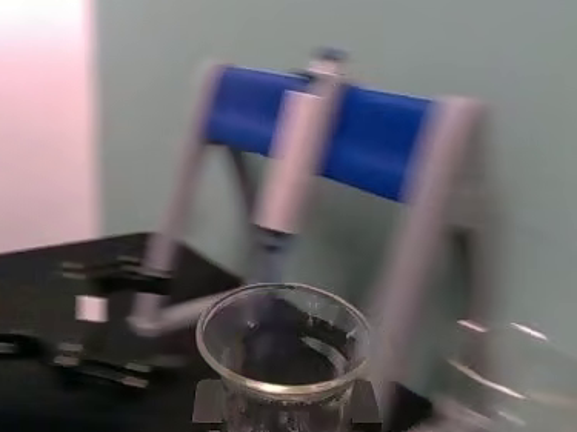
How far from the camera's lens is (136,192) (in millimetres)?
984

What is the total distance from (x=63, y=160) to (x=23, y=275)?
0.435 metres

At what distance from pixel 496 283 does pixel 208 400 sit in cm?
36.3

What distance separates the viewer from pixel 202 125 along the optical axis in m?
0.567

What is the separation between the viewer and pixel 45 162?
1.063 meters

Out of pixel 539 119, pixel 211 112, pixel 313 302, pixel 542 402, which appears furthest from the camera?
pixel 211 112

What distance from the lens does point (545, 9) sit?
0.414 meters

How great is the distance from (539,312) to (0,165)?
2.978 ft

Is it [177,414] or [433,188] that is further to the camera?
[177,414]

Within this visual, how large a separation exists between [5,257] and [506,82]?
608 mm

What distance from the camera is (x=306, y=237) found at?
0.649 meters

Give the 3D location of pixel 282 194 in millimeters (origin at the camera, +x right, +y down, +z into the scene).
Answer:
(-5, -16, 439)

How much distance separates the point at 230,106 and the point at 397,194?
8.26 inches

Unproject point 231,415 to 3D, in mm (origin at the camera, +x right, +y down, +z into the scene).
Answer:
(-15, 51, 153)

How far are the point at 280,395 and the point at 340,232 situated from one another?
0.463 m

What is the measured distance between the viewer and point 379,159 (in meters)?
0.412

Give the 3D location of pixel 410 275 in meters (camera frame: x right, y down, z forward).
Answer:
(0.074, 0.037, 0.376)

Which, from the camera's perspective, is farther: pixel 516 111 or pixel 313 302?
pixel 516 111

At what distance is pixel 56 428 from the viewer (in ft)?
1.502

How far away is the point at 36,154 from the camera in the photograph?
1.050 metres

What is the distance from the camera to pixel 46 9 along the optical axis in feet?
3.212

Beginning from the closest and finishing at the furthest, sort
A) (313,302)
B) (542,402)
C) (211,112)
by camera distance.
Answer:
(313,302), (542,402), (211,112)

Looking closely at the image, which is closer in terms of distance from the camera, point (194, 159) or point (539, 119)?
point (539, 119)
